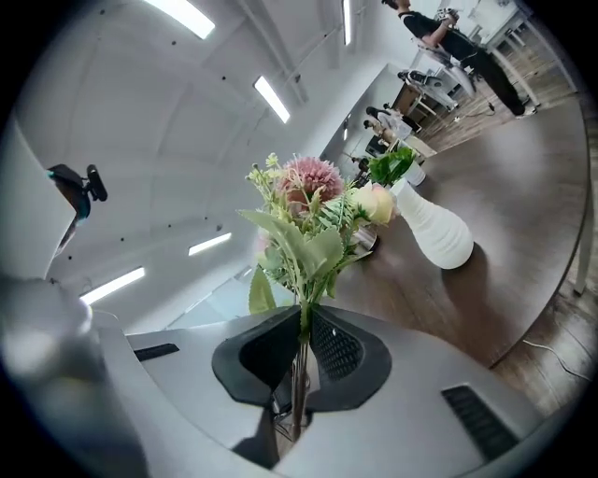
* **depth at point 407,263:** 1.3 ft
* **depth at point 398,284:** 1.2 ft
* **depth at point 225,145:** 8.2 ft
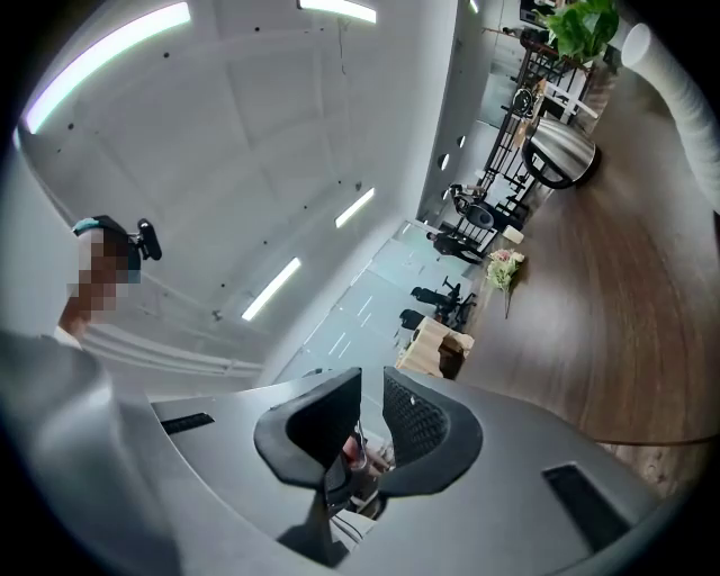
* **depth at point 384,429:** 8.0 ft
* **depth at point 392,258:** 13.2 ft
* **depth at point 405,244:** 13.8 ft
